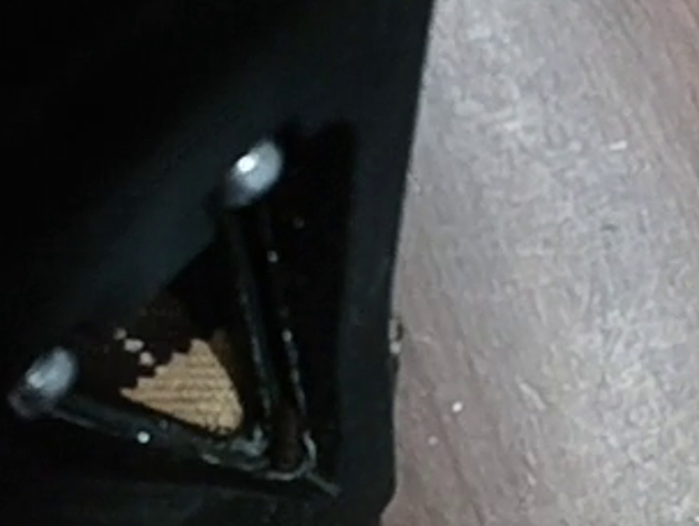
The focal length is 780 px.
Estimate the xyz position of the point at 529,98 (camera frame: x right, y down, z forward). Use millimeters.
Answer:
(29, -27, 121)

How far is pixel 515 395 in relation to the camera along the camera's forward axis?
117 mm

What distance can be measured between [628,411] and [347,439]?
0.055m

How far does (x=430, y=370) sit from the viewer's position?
117 millimetres

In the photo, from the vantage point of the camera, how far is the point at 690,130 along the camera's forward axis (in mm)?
123

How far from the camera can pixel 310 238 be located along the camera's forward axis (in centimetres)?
6.9

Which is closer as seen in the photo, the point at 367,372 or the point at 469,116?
the point at 367,372

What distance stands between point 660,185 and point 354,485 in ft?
0.233

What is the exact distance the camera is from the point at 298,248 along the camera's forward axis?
70 mm

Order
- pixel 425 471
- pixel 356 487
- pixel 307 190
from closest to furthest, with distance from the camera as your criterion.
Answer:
pixel 307 190 < pixel 356 487 < pixel 425 471

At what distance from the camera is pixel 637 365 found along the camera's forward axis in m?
0.119

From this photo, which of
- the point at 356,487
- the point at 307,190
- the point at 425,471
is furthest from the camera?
the point at 425,471

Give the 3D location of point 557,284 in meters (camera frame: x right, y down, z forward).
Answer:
(0.033, 0.003, 0.119)

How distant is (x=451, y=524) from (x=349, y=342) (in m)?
0.052

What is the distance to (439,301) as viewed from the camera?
0.386 ft

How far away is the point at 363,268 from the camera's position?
0.241 feet

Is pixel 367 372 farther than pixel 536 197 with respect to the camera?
No

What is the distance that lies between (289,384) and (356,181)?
27 mm

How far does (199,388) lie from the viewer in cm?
10.7

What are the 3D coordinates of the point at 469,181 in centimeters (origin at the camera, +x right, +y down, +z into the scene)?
(1.9, -1.3, 11.9)

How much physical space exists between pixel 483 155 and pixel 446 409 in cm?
4.0
